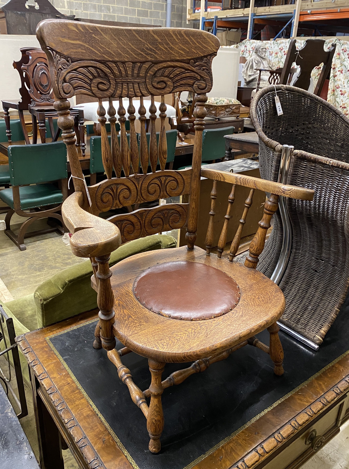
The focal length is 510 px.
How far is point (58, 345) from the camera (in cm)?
155.4
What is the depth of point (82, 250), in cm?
107.7
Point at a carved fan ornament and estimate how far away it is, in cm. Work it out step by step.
Pixel: (130, 77)
Edges: (55, 77), (212, 77)
Size in pixels = 212 - 55 = 157 px
Physical size ≈ 43.4 cm
Distance from the camera = focal length * physical size / size in pixels = 510 * 43.4 / 157 = 141.0 cm
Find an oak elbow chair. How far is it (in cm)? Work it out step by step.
Pixel: (158, 275)
Edges: (109, 26), (158, 450)
Size in pixels = sqrt((158 - 109)^2 + (450 - 26)^2) = 427 px
Physical size ≈ 115.9 cm
Distance from the camera = focal length * physical size / size in pixels = 510 * 115.9 / 427 = 138.4 cm
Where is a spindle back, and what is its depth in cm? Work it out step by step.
Pixel: (132, 79)
Edges: (112, 26), (160, 229)
Size in pixels = sqrt((160 - 112)^2 + (229 - 26)^2) = 209 px
Physical size ≈ 59.5 cm
Distance from the camera = focal length * physical size / size in pixels = 510 * 59.5 / 209 = 145.2 cm
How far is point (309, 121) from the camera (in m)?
1.89
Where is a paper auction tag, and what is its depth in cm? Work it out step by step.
Pixel: (88, 193)
Edges: (84, 179), (91, 206)
Size in pixels = sqrt((91 - 84)^2 + (206 - 179)^2) = 28 px
Physical size ≈ 7.9 cm
Distance from the camera = focal length * physical size / size in pixels = 510 * 7.9 / 28 = 143.9 cm
